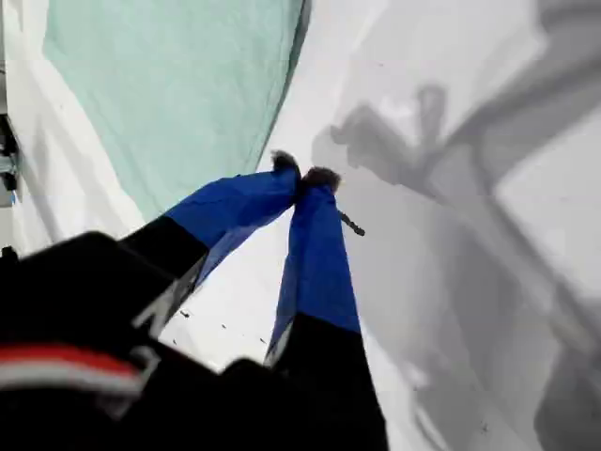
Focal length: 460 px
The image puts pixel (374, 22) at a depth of fifteen centimetres.
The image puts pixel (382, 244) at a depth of eighteen centimetres.
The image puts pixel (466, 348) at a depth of sixteen centimetres.
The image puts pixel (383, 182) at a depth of seventeen centimetres.
